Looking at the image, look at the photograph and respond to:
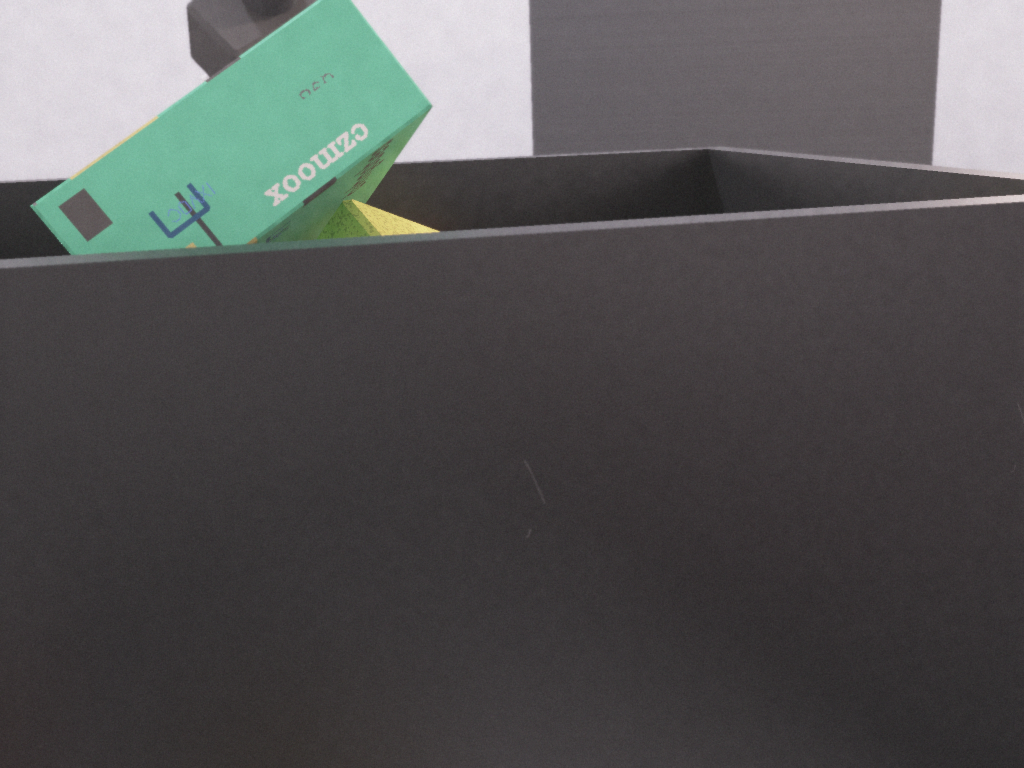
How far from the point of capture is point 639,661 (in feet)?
0.86

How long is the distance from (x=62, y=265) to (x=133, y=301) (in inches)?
0.54

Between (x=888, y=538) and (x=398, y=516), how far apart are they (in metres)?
0.12

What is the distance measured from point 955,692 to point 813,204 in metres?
0.19

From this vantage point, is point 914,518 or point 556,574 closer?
point 556,574

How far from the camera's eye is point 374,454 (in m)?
0.23

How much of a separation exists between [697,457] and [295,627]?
9.3 cm

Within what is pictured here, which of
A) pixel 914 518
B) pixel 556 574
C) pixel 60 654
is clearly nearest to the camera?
pixel 60 654

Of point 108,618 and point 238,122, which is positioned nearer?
point 108,618

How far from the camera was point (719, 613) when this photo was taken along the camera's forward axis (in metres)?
0.26

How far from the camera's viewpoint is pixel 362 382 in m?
0.23

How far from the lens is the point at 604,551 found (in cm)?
25.2

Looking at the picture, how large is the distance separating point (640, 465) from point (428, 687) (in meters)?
0.07

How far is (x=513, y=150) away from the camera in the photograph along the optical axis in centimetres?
361.5

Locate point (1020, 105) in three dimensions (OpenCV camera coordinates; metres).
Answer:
(1.465, -0.803, 3.333)

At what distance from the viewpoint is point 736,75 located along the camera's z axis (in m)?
1.68

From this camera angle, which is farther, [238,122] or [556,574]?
[238,122]

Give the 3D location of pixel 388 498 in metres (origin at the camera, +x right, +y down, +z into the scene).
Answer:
(-0.025, 0.023, 0.236)

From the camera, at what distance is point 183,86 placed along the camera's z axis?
3747 millimetres

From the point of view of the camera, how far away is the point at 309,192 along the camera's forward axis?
0.915ft

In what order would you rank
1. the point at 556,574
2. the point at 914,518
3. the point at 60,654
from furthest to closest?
the point at 914,518 > the point at 556,574 > the point at 60,654

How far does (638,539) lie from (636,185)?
271 millimetres

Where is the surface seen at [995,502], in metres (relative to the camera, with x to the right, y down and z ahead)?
(0.116, 0.028, 0.278)
